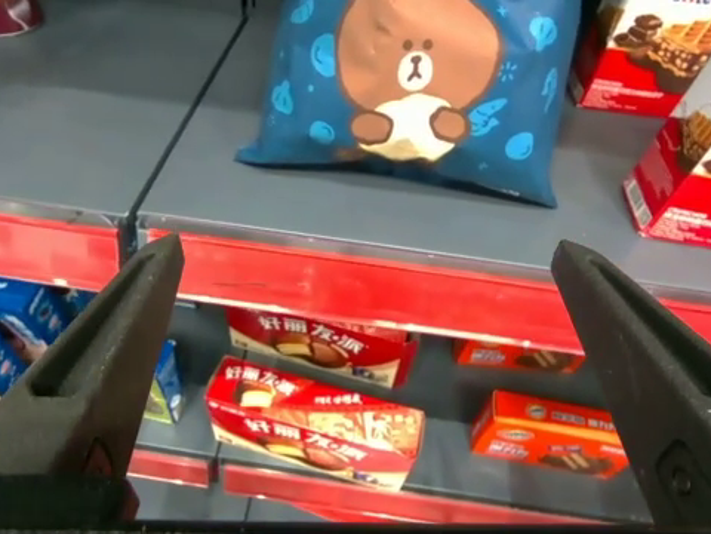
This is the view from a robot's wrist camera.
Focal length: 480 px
Whats the length of the red wafer box at (334, 430)
A rough figure will do.

10 in.

Depth of the red wafer box at (334, 430) from the viewer? A rough figure will do.

21 in.

